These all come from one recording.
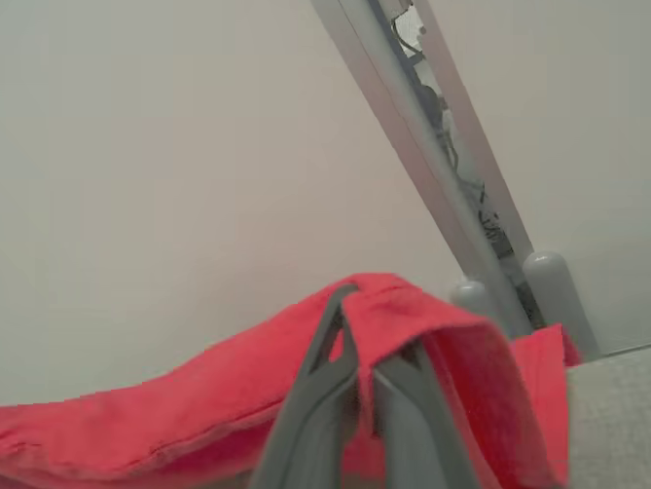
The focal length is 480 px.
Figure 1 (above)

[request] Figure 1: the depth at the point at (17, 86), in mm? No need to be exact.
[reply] 452 millimeters
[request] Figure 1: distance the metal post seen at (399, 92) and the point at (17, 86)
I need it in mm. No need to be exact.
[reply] 346 millimeters
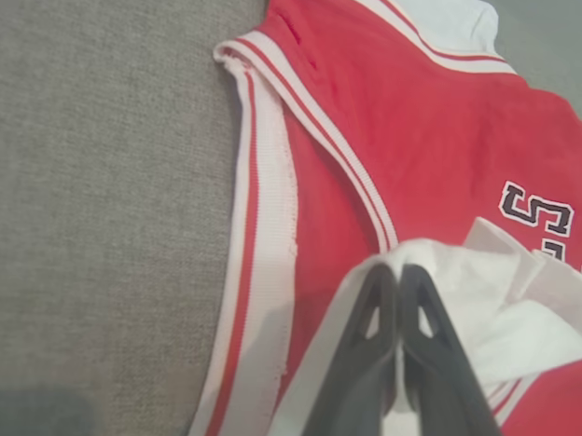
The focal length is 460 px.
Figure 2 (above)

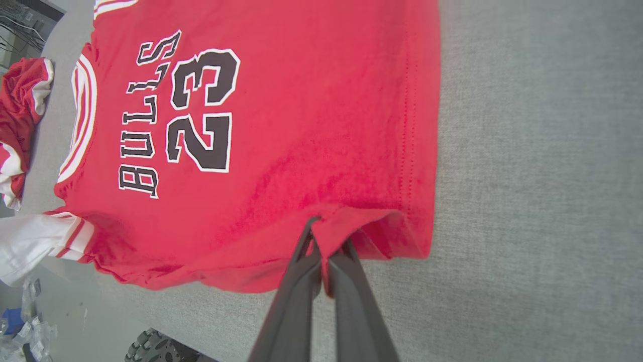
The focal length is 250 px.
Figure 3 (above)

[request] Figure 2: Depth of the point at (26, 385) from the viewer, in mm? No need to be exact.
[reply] 121 millimeters
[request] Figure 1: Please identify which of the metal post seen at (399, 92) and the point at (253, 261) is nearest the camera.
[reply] the metal post seen at (399, 92)
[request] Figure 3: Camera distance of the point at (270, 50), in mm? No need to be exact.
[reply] 159 millimeters
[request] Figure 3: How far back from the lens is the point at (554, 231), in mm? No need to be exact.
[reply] 97 millimeters
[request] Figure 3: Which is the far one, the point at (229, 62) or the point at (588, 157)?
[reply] the point at (229, 62)
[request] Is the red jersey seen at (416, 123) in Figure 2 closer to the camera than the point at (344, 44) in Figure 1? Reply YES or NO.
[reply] YES
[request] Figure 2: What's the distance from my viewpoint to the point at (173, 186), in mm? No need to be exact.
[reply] 155 millimeters
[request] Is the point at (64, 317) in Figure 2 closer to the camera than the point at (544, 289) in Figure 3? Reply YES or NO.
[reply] NO
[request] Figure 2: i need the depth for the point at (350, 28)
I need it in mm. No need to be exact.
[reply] 211 millimeters
